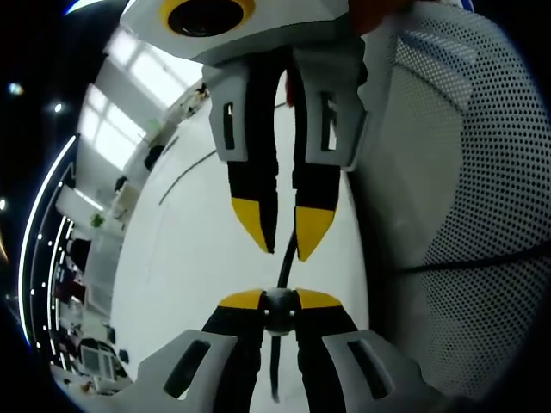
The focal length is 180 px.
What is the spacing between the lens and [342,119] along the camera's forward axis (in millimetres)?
66

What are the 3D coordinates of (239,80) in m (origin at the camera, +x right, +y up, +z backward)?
(-0.019, 0.065, -0.074)

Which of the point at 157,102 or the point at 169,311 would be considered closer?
the point at 169,311

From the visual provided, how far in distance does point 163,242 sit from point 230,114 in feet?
1.650

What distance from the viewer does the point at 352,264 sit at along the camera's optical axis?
192 mm

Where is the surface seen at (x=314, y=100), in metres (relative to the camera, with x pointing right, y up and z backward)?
(0.015, 0.046, -0.066)

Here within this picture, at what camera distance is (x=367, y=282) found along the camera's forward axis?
0.572 feet

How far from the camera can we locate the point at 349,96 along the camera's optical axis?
6.0 centimetres

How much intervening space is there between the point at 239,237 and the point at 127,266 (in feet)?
2.252

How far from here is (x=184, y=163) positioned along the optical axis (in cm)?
65.5

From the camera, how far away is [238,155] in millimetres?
96

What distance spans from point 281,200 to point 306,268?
0.396ft

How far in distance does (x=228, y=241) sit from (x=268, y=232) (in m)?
0.214

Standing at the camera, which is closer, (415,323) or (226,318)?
(226,318)

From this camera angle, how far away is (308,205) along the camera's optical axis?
92 mm

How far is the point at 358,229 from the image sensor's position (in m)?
0.207

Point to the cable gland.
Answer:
(277, 305)

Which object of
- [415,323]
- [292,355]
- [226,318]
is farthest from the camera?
[292,355]
